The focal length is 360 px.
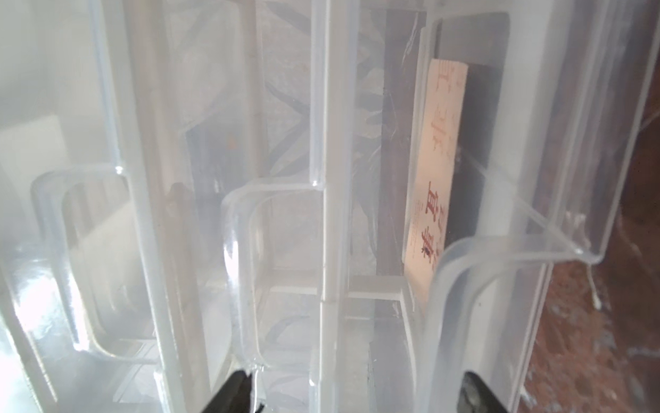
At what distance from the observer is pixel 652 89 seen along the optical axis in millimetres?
74

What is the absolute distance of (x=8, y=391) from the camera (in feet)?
0.57

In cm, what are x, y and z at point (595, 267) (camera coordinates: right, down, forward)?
(7.2, 1.5, 9.4)

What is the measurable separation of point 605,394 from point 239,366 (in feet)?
0.54

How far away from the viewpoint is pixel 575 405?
10.3cm

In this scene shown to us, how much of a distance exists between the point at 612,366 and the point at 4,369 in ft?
0.75

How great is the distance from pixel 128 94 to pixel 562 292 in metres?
0.14

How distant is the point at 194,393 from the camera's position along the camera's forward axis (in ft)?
0.54

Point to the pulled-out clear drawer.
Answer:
(626,81)

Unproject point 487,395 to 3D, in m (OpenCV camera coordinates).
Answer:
(0.036, 0.040, 0.082)

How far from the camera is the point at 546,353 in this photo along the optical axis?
0.12 m

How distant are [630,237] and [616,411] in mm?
40

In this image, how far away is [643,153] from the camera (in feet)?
0.25

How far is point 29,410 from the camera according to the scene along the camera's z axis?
0.18 meters

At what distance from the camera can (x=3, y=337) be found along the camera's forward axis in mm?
162
